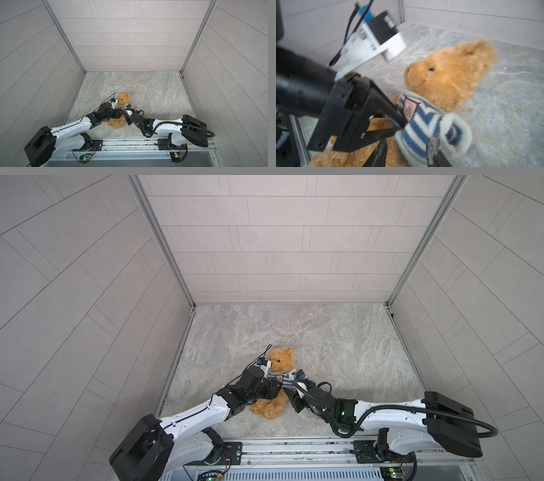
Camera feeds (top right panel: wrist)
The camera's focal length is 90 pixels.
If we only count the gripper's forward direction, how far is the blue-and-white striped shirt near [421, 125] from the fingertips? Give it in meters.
about 0.026 m
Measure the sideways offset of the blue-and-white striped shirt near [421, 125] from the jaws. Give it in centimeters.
right: 2.1 cm
